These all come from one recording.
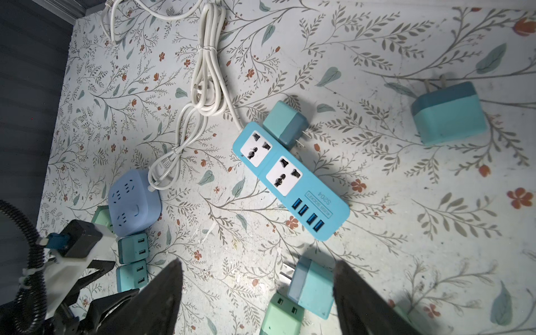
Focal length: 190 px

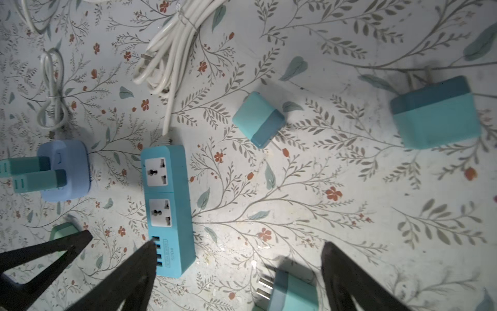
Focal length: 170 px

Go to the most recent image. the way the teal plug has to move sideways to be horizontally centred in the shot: right.
